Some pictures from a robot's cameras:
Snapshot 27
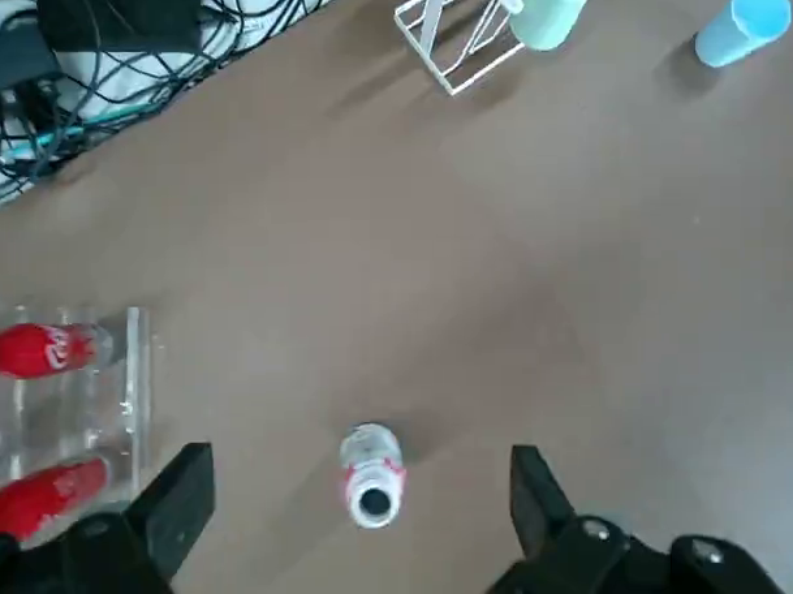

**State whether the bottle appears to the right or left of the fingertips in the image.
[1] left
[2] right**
1

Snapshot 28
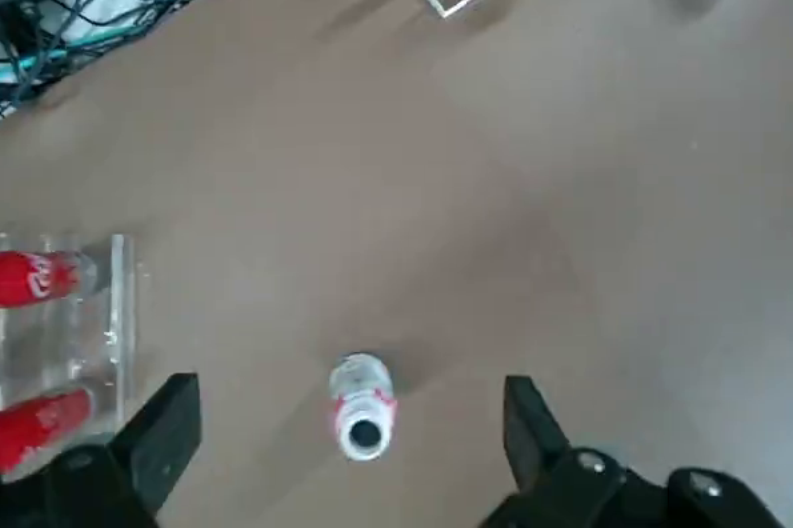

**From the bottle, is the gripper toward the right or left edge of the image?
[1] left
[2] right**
2

